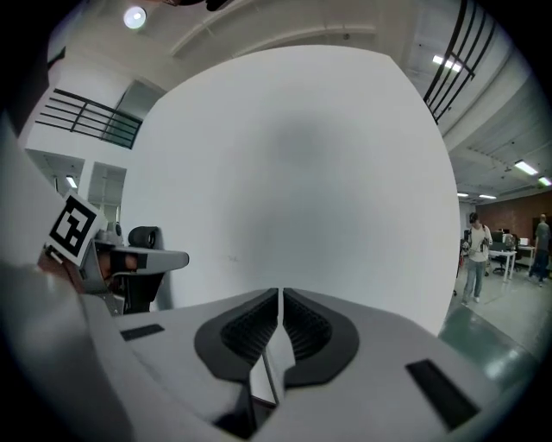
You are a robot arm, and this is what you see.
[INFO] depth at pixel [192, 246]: 54.8 centimeters
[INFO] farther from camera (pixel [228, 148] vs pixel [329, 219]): pixel [228, 148]
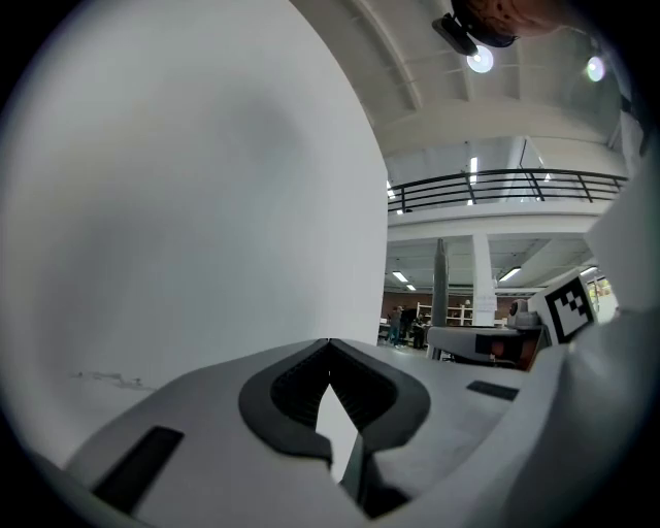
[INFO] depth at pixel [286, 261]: 27.6 centimeters
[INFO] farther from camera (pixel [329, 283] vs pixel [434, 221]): pixel [434, 221]
